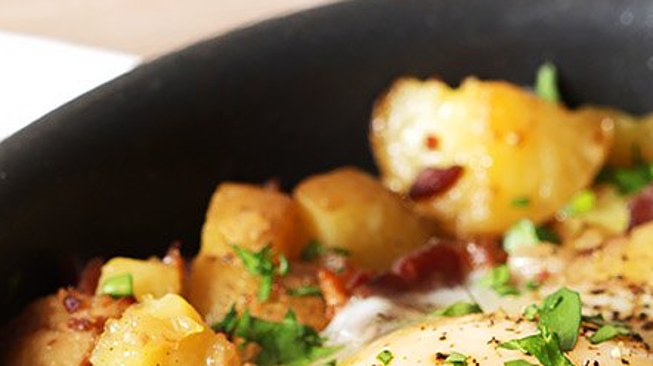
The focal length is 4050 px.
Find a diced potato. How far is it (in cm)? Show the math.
Position in the image: (488, 151)
Edges: (371, 133), (603, 164)
Size in pixels = sqrt((603 - 371)^2 + (164 - 133)^2) = 234 px
Physical size: about 3.3 cm
Depth = focal length * physical size / size in pixels = 4050 * 3.3 / 234 = 57.1 cm
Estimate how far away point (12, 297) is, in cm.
54.3
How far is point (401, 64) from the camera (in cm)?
57.6
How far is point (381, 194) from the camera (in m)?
0.567
